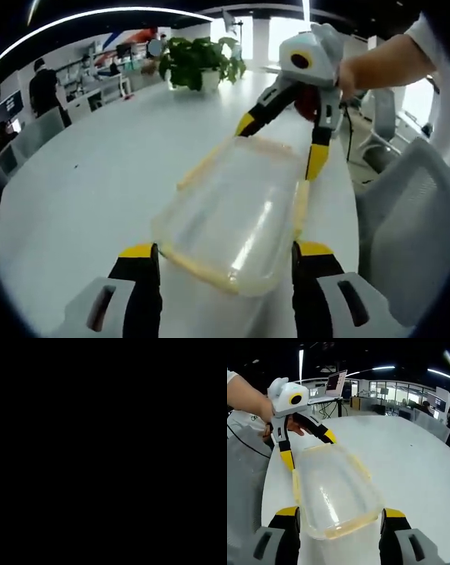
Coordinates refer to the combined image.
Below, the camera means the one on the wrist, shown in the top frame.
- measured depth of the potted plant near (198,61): 20.4 inches
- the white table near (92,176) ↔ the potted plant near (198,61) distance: 20.9 inches
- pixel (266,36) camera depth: 147.7 inches
